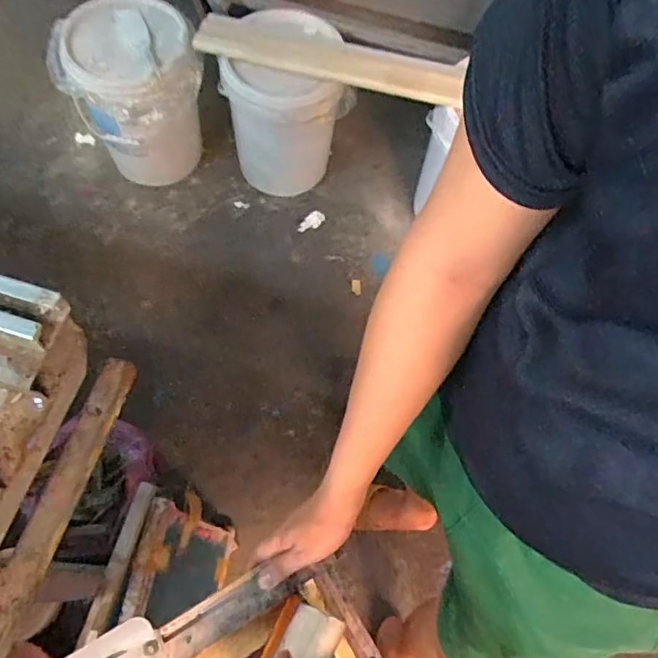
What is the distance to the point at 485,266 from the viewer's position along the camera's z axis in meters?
0.370

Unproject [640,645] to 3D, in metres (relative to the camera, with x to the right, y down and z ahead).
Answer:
(0.270, 0.274, 0.481)

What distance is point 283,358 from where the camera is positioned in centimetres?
140.6

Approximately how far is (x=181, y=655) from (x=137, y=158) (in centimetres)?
118.3

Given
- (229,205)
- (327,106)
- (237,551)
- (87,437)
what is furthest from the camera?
(229,205)

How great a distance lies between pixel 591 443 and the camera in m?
0.317

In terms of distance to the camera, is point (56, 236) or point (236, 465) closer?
point (236, 465)

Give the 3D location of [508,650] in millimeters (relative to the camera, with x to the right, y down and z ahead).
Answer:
(197, 352, 604)

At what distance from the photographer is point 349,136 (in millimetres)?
1485

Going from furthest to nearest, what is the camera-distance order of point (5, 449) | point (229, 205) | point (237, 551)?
1. point (229, 205)
2. point (237, 551)
3. point (5, 449)

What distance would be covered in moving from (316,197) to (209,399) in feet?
2.110

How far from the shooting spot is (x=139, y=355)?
129.9 centimetres

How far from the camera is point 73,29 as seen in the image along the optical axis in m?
1.176

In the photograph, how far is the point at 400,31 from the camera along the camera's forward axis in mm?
1644

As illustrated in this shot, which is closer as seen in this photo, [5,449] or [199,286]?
[5,449]

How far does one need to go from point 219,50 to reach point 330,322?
68.5 cm

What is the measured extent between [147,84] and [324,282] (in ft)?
2.021

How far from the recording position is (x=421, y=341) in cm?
40.8

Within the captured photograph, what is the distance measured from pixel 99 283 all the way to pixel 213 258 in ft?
0.941

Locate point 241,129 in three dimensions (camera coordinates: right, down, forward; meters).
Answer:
(-0.209, -0.472, 1.321)

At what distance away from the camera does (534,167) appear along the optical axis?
0.294 meters

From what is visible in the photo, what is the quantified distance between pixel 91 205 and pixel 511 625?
1307mm

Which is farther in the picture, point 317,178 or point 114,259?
point 317,178
